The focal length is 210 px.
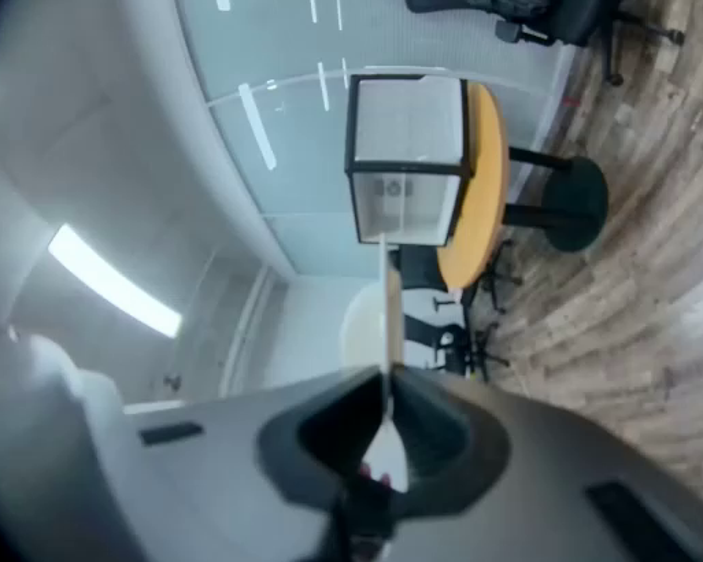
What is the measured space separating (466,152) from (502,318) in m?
1.581

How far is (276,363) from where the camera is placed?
2444 mm

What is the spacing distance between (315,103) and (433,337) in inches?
83.91

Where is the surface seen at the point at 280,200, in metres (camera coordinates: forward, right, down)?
(1.777, -0.658, -0.711)

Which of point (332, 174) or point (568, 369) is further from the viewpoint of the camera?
point (332, 174)

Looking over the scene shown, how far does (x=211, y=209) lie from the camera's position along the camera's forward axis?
1.983 meters

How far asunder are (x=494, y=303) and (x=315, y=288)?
2.191 metres

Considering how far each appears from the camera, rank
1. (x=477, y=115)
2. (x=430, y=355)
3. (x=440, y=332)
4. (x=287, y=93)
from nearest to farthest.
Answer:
(x=477, y=115) → (x=287, y=93) → (x=440, y=332) → (x=430, y=355)

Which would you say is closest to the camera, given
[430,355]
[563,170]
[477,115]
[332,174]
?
[477,115]

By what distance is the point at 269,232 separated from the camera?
217.1 cm

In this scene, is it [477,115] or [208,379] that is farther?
[208,379]

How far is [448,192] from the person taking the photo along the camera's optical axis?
76.3 centimetres

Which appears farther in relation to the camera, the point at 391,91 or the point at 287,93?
the point at 287,93

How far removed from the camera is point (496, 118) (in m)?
0.389

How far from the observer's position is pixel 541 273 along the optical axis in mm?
1019

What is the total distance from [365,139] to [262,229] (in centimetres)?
181.8

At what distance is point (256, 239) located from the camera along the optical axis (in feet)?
7.608

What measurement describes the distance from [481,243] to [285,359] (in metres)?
2.484

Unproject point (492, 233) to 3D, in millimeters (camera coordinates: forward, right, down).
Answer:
(499, 404, -135)

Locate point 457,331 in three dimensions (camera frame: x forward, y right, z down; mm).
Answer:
(1818, 1010, 503)

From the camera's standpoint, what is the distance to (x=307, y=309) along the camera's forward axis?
2742 millimetres

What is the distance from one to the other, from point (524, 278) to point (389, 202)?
118.9cm

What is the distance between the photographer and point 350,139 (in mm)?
640
